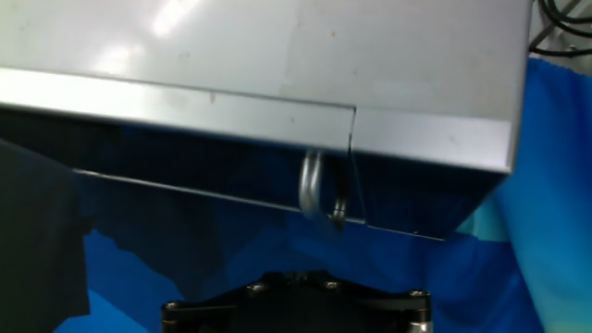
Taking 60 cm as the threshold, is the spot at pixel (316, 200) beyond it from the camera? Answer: No.
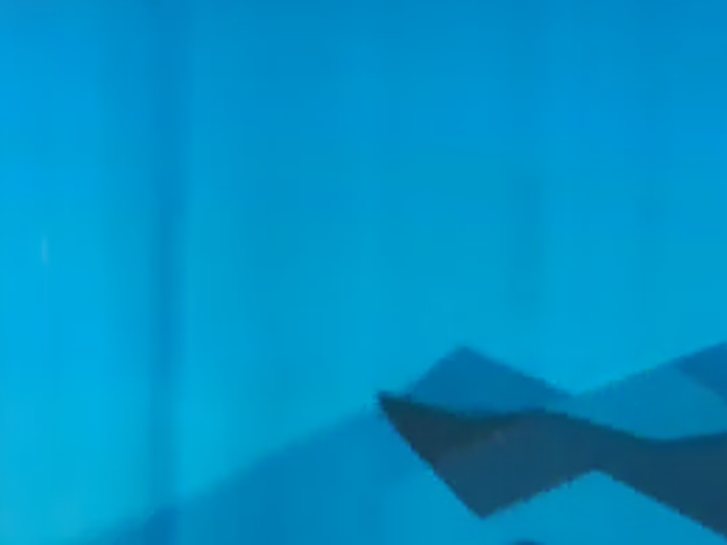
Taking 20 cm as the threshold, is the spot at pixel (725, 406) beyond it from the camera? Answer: Yes.
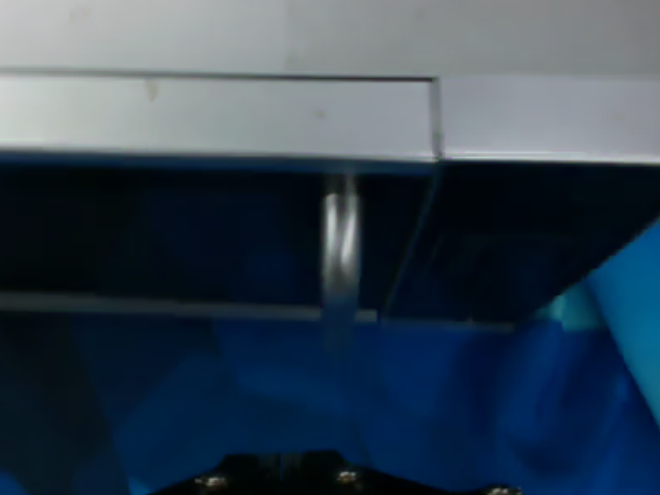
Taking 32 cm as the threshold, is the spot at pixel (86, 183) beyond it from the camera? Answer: No.
